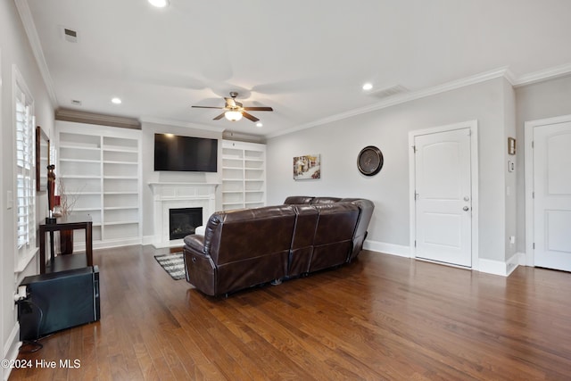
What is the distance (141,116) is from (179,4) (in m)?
3.98

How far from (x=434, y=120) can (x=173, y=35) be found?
382 cm

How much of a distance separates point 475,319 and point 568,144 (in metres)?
3.01

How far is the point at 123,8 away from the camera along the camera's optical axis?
237 centimetres

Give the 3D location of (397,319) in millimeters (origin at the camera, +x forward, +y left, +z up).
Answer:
(2498, -999, -1155)

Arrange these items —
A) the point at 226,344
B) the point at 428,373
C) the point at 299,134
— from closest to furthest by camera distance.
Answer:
the point at 428,373 → the point at 226,344 → the point at 299,134

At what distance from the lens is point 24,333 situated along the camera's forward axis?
2.12m

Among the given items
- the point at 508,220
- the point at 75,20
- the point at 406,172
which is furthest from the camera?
the point at 406,172

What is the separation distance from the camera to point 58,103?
4.91 m

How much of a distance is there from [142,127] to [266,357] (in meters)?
5.41

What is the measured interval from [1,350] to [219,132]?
573 cm

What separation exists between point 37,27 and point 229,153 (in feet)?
16.8

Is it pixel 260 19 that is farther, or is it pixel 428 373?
pixel 260 19

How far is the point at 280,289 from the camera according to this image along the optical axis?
3258 mm

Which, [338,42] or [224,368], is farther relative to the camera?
[338,42]

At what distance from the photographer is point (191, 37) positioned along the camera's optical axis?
2.82 meters

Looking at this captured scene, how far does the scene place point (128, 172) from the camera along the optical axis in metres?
5.99

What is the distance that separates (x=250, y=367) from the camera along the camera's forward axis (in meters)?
1.86

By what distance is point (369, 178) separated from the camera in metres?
5.32

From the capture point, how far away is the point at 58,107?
511 centimetres

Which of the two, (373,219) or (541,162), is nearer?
(541,162)

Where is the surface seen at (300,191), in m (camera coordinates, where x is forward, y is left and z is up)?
(6.90, -0.36, -0.02)

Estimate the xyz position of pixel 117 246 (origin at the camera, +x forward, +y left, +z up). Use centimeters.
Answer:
(561, 337, -113)
